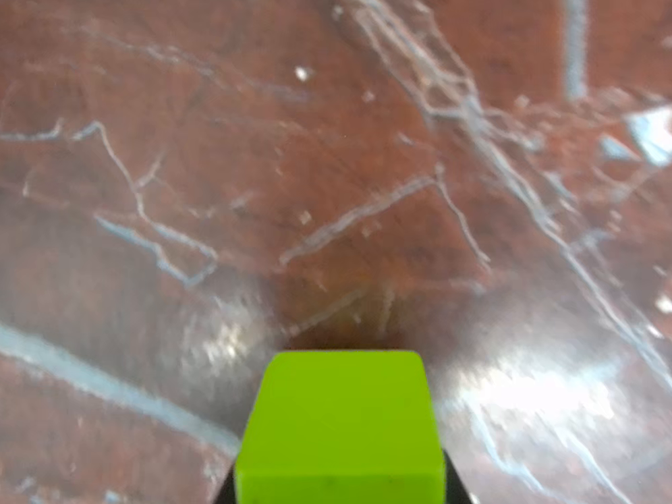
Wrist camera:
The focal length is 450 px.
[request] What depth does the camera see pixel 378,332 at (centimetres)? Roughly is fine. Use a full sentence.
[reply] Pixel 378,332 sits 10 cm from the camera.
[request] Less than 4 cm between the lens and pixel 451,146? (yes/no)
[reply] no
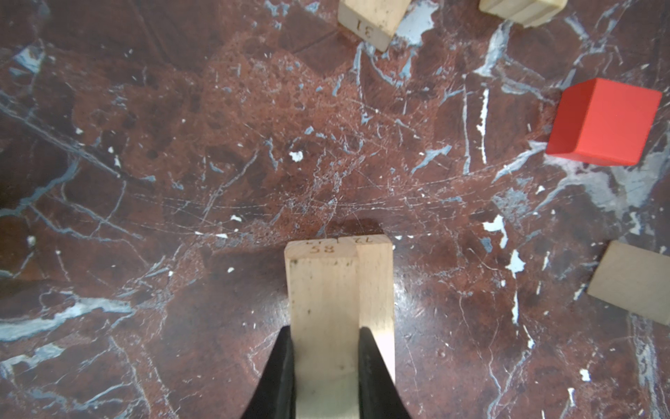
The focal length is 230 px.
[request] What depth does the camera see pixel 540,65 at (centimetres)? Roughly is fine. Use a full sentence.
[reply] Pixel 540,65 sits 11 cm from the camera.
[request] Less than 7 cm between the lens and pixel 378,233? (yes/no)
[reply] no
